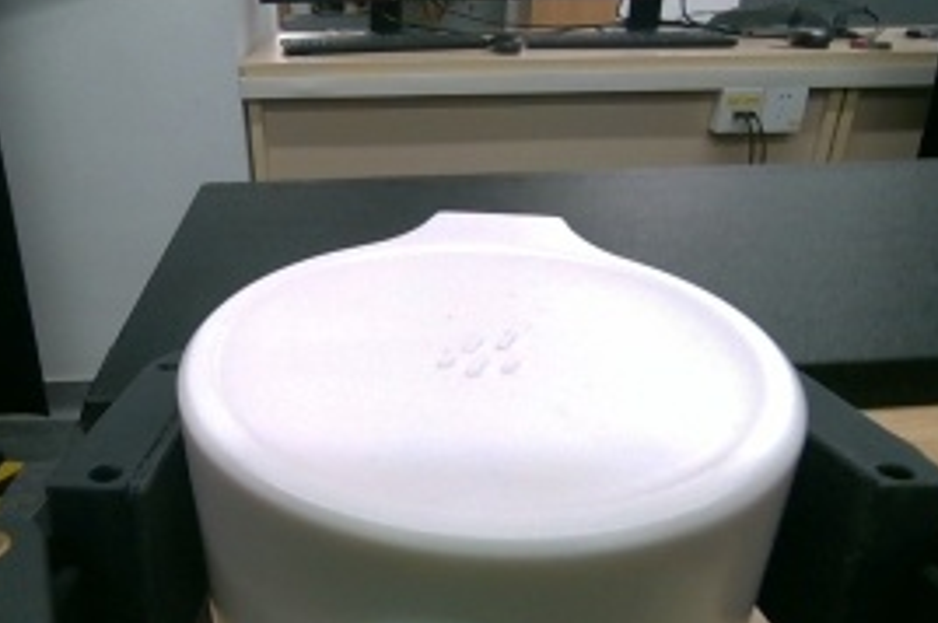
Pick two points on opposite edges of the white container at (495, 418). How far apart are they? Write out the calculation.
Real size: about 5.3 cm
Edges: (194, 489), (785, 489)
Size in the image = 785 - 194 = 591 px
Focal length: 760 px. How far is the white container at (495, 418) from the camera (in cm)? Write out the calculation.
Depth = focal length * real size / size in the image = 760 * 5.3 / 591 = 6.8 cm
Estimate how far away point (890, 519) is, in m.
0.070
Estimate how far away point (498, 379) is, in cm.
7.4
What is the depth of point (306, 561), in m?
0.063
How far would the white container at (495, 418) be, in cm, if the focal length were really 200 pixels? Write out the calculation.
Depth = focal length * real size / size in the image = 200 * 5.3 / 591 = 1.8 cm
